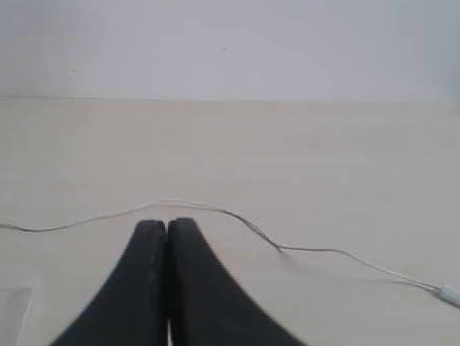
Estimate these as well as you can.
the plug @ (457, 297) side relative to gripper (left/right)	right
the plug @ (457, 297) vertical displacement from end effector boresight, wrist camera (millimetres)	down: 196
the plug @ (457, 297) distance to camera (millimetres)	395
